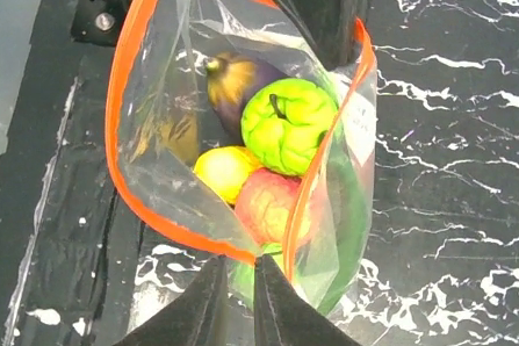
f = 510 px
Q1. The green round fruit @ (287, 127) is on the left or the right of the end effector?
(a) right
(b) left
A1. (a) right

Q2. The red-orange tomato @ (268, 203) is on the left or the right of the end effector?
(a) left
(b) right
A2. (b) right

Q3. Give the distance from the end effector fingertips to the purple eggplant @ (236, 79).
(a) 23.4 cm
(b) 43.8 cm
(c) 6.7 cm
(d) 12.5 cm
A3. (a) 23.4 cm

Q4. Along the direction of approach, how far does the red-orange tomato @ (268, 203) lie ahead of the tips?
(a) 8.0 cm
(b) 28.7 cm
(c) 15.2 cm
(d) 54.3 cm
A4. (c) 15.2 cm

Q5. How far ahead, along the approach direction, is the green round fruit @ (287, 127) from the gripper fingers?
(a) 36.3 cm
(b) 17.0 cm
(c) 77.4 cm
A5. (b) 17.0 cm

